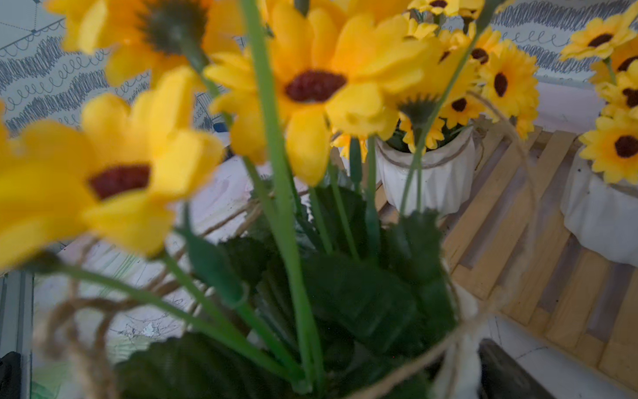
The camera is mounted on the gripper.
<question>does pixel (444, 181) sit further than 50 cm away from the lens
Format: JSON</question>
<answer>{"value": false}</answer>
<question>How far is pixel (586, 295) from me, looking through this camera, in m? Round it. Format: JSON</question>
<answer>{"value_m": 0.21}</answer>
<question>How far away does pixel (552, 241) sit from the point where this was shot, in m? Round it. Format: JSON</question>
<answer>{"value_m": 0.24}</answer>
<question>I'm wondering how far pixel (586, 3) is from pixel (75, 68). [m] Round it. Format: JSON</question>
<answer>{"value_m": 0.73}</answer>
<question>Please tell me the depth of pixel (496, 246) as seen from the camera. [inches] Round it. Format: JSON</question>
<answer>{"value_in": 10}</answer>
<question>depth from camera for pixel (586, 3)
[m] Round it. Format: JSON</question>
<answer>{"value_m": 0.34}</answer>
